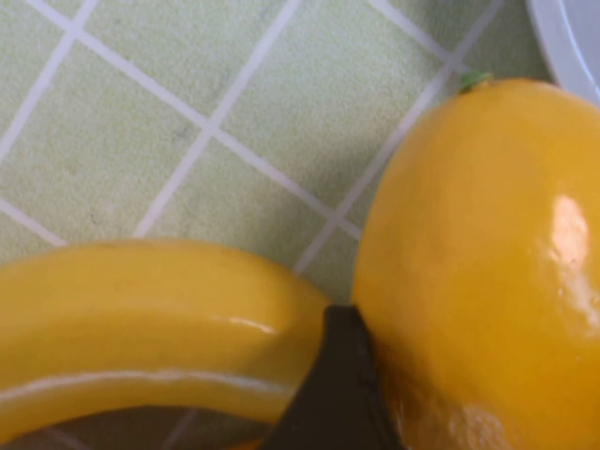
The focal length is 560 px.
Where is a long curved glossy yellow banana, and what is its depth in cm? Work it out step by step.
Location: (111, 325)
Edges: (153, 240), (166, 404)
Size in pixels = √((166 − 153)² + (404 − 240)²) = 165 px
Real size ≈ 3.6 cm
Distance = focal length × real size / size in pixels = 560 × 3.6 / 165 = 12.2 cm
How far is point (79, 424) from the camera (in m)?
0.161
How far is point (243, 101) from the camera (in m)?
0.141
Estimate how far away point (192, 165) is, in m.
0.145
